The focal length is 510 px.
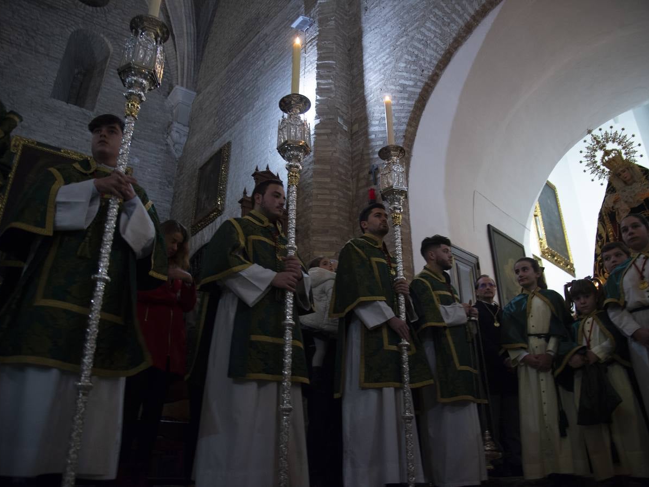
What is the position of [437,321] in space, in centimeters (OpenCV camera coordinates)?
(75, 51, 338)

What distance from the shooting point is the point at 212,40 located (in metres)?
11.3

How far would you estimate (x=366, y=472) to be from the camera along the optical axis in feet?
9.18

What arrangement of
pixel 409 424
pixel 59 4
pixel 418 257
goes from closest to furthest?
pixel 409 424
pixel 418 257
pixel 59 4

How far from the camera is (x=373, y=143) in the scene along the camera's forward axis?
6175 mm

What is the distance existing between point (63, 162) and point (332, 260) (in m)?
5.82

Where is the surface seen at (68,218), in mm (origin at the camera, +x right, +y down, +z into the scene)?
(-1078, -106, 2205)

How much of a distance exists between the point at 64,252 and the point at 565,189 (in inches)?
505

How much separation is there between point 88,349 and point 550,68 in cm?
673

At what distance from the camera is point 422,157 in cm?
609

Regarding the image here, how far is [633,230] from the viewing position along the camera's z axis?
3511 mm

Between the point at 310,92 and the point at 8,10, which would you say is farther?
the point at 8,10

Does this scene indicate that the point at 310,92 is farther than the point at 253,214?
Yes

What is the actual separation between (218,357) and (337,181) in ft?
12.1

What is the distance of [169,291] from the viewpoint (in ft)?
10.0

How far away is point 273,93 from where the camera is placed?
26.3ft

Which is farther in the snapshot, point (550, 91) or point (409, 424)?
point (550, 91)

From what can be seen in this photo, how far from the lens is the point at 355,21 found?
7.38 metres

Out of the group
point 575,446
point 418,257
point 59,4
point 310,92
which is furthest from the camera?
point 59,4

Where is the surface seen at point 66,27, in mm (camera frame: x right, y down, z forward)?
(-5049, -4231, 10244)

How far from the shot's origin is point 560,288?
36.9 ft

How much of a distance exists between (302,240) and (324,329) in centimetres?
219

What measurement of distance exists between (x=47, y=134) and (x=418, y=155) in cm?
682
